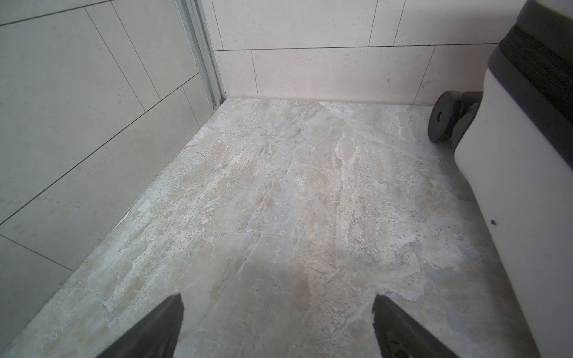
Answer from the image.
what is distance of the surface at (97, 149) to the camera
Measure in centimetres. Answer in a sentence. It's roughly 25.3 centimeters from the lens.
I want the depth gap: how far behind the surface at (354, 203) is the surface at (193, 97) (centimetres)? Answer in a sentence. I'd say 16.9 centimeters.
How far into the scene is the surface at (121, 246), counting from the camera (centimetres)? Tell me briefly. Roughly 21.7 centimeters from the viewpoint.
